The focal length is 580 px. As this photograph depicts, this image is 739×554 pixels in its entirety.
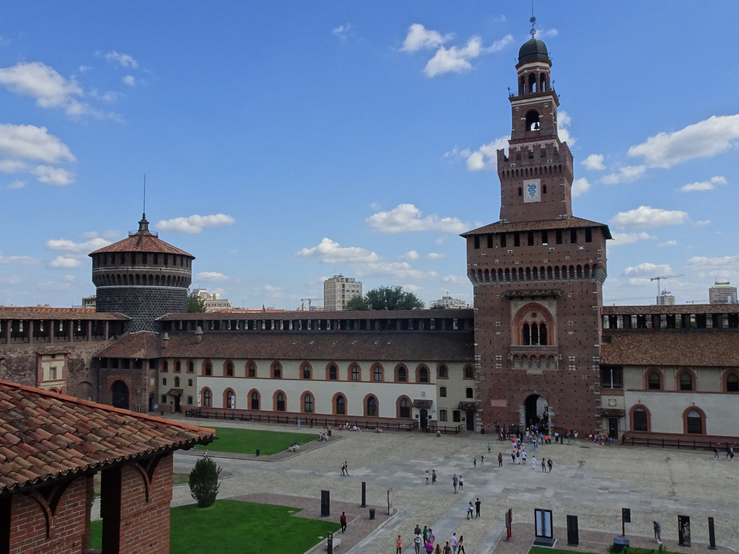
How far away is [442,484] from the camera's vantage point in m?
34.4

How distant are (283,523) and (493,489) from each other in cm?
1269

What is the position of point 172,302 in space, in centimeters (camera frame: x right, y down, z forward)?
(-2255, 294, 6601)

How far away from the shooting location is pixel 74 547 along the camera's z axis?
8305 millimetres

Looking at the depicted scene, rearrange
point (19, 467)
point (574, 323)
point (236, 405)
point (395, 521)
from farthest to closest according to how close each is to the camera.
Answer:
point (236, 405) → point (574, 323) → point (395, 521) → point (19, 467)

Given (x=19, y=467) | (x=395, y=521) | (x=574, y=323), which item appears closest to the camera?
(x=19, y=467)

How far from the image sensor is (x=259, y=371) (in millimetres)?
58262

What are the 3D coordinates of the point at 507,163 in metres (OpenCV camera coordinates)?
(12.89, -10.60, 54.59)

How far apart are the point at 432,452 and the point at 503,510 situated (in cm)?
1347

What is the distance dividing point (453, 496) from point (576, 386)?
20066mm

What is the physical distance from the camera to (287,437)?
4865 cm

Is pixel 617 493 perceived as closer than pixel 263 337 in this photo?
Yes

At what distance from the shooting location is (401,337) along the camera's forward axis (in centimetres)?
5599

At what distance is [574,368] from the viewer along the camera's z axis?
4773 cm

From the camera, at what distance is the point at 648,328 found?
49645mm

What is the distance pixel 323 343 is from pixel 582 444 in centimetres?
2544

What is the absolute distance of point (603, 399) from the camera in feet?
154

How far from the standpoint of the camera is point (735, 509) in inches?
1150

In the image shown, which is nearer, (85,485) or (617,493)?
(85,485)

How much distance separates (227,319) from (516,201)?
33.1 meters

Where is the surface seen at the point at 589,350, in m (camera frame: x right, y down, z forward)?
(17.88, 5.97, 47.34)

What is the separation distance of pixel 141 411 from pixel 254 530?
40.0 m

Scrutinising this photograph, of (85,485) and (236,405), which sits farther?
(236,405)
